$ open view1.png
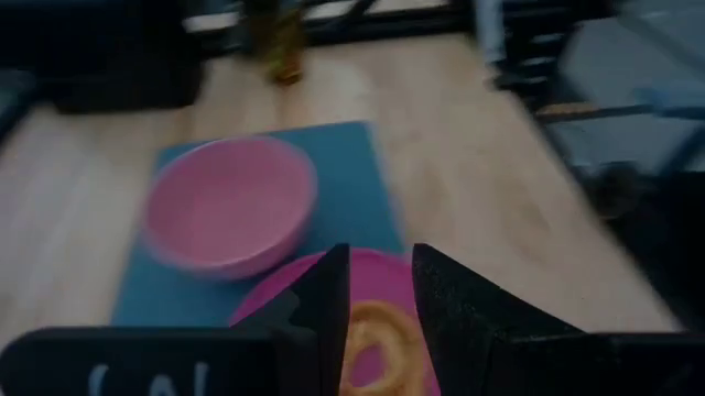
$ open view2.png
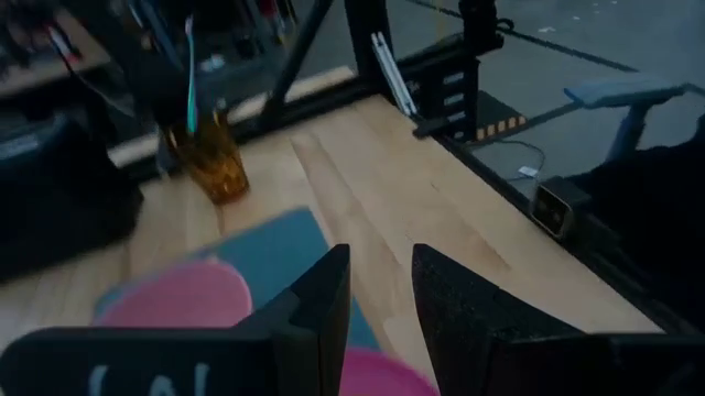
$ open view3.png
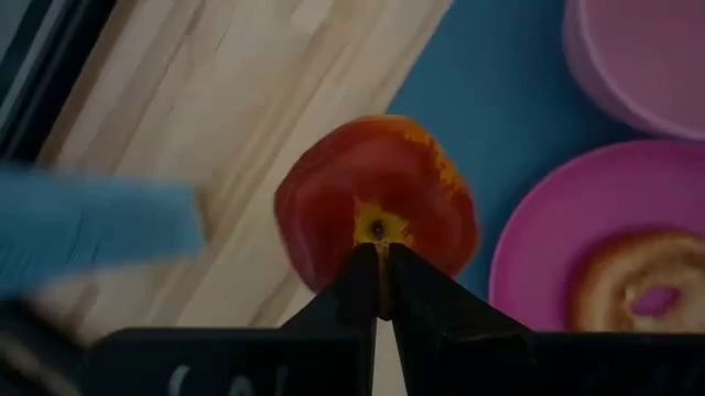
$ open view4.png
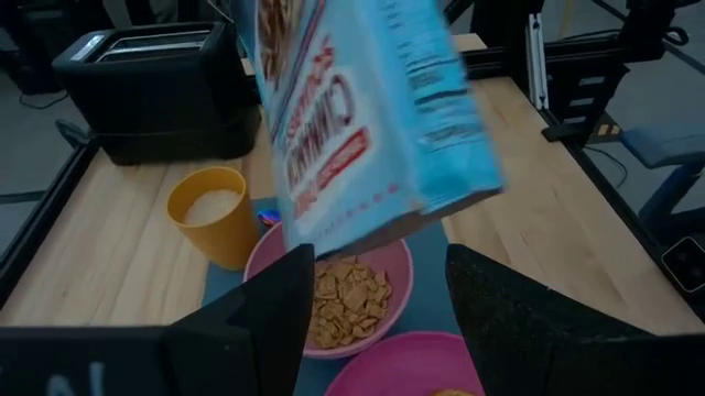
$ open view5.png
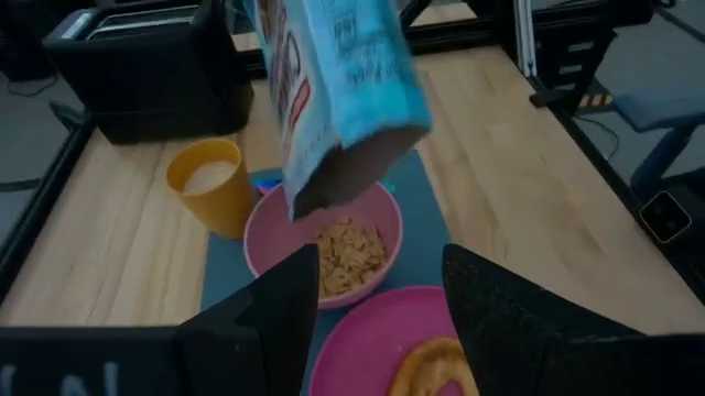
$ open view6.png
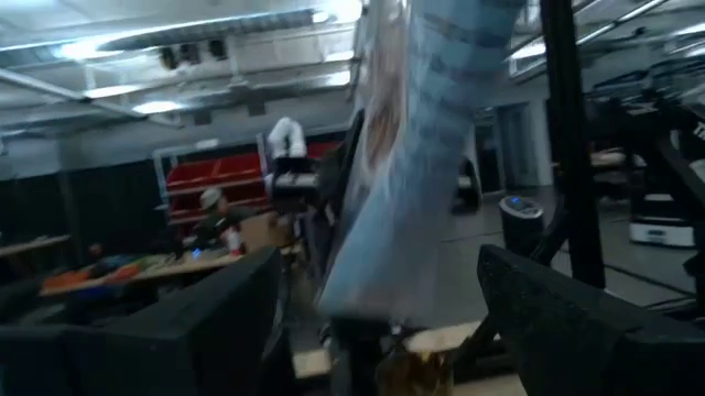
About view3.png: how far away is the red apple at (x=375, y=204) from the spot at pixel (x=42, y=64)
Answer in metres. The distance is about 0.317 metres.
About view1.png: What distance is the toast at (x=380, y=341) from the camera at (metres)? 0.279 metres from the camera.
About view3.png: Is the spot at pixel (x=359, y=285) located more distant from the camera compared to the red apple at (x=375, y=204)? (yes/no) no
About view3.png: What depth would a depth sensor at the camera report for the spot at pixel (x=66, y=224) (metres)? Roughly 0.158 metres from the viewpoint.
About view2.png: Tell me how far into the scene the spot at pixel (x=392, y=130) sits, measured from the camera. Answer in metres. The depth is 0.589 metres.
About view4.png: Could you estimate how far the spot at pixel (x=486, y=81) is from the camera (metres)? Depth: 0.651 metres.
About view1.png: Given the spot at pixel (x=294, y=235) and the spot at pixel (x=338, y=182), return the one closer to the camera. The spot at pixel (x=294, y=235) is closer.
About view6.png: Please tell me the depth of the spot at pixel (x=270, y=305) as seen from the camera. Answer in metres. I'd estimate 0.095 metres.
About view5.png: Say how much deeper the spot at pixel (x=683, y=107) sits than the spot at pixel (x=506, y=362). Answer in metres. Estimated 0.692 metres.
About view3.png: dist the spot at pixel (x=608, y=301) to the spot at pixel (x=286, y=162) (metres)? 0.243 metres or so.
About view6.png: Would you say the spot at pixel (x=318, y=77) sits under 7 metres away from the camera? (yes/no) yes
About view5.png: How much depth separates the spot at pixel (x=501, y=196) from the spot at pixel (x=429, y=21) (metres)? by 0.280 metres
